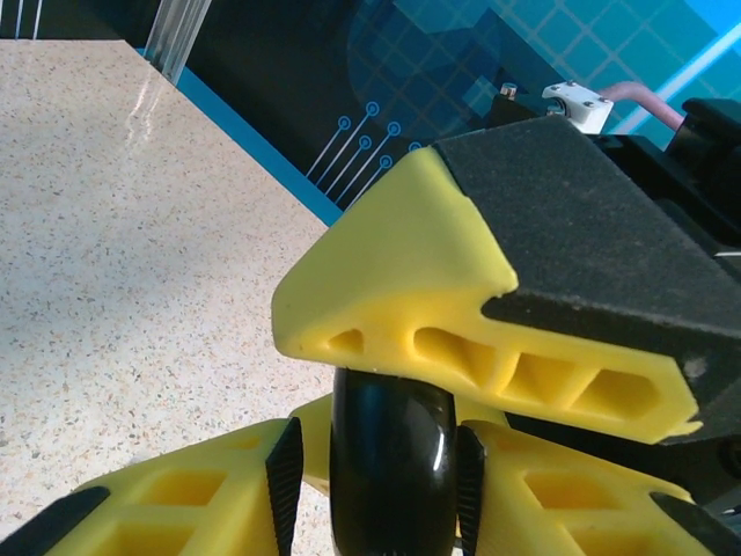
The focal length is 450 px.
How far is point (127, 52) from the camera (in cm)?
54.8
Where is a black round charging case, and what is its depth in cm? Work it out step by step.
Position in the image: (391, 462)
Edge pixels: (329, 461), (456, 464)
Size in pixels = sqrt((456 - 329)^2 + (464 - 461)^2) = 127 px
Actual size: about 2.2 cm
Distance from the camera = focal length * actual size / size in pixels = 450 * 2.2 / 127 = 7.8 cm
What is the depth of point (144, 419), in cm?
30.2
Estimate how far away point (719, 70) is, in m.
0.42
